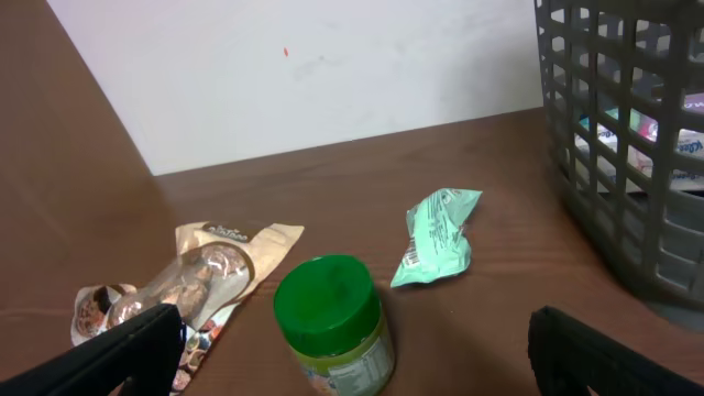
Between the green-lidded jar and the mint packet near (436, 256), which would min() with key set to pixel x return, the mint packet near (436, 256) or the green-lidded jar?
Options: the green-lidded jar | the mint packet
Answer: the green-lidded jar
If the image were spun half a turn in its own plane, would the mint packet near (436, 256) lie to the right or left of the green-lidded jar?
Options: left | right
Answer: left
